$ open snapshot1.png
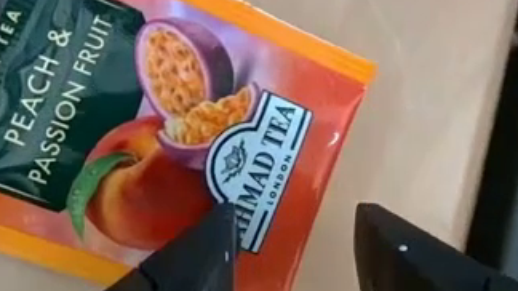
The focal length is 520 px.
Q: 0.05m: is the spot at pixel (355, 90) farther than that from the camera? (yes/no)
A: yes
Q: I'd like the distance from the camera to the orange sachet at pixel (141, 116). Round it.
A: around 0.11m
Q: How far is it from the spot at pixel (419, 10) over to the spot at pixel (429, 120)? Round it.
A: around 0.03m
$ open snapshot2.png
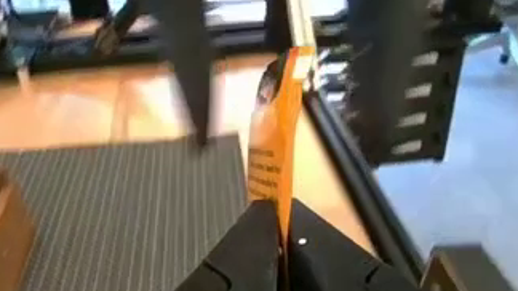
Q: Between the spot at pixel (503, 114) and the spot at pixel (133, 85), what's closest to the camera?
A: the spot at pixel (133, 85)
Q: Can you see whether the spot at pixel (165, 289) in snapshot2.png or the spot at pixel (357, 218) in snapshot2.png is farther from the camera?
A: the spot at pixel (357, 218) in snapshot2.png
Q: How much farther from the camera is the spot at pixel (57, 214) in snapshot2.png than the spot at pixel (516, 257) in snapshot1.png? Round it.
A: 0.25m
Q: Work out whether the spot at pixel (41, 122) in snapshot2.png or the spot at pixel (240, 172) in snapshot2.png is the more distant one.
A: the spot at pixel (41, 122) in snapshot2.png
